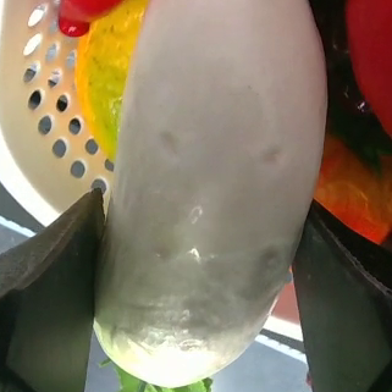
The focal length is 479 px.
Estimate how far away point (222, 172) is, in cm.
10.2
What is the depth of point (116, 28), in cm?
14.7
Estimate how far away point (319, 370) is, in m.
0.106
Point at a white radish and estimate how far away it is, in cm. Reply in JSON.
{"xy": [213, 147], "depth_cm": 10.1}
